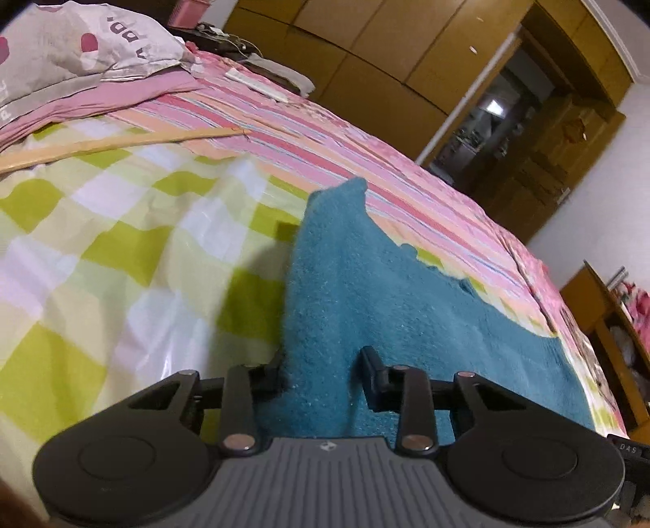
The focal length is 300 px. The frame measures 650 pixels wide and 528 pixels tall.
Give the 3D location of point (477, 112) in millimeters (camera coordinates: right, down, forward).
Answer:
(2208, -2468, 3542)

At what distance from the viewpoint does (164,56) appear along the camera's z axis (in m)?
0.37

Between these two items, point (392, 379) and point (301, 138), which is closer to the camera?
point (392, 379)

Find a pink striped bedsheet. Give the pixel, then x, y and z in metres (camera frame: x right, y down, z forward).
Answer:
[366,157], at (0.097, -0.294, 0.678)

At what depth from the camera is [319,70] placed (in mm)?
1610

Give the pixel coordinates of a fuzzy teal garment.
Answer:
(406,309)

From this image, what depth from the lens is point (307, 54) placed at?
1537mm

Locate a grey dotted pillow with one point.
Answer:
[74,53]

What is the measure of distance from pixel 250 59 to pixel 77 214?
120.4 centimetres

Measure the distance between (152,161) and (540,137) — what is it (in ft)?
10.70

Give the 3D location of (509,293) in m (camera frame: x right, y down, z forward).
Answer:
(0.392, 0.026, 0.565)

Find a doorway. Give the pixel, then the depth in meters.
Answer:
[488,121], 3.491 meters

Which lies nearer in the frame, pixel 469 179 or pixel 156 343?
pixel 156 343

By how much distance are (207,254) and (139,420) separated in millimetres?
157

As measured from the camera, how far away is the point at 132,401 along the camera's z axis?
0.234ft

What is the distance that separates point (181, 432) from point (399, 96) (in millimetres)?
2161

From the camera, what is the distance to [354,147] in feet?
2.29

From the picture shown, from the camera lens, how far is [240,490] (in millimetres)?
45

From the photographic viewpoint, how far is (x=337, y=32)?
143.1 centimetres

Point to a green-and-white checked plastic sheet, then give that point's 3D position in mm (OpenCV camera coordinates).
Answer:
(102,252), at (-144, -18, 156)

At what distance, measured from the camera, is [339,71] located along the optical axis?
1618 mm
